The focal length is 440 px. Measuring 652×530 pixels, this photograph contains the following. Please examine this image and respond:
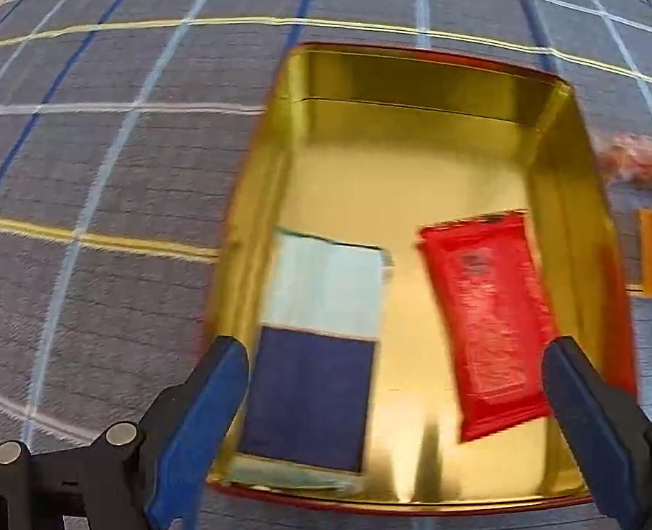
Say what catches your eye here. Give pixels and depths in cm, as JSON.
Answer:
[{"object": "tin", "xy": [607, 240], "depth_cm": 18.0}]

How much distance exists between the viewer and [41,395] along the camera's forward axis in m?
0.201

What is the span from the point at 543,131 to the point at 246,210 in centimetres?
19.8

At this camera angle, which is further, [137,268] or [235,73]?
[235,73]

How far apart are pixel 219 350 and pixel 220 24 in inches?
12.81

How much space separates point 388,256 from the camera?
9.12 inches

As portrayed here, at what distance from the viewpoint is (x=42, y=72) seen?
0.322 m

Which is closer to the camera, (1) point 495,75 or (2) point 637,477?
(2) point 637,477

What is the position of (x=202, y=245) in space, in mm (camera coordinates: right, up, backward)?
(-69, 10, -238)

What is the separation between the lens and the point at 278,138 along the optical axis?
24.2cm

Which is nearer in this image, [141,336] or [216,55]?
[141,336]

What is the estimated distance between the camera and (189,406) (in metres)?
0.086

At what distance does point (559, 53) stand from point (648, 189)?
152mm

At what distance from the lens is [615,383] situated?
6.32 inches

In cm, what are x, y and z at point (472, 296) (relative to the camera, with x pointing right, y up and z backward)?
(6.9, -1.6, -20.2)

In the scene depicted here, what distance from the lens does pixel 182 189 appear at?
0.255 meters

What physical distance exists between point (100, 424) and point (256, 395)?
0.295 feet

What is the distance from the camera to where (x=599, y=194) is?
18.9 centimetres
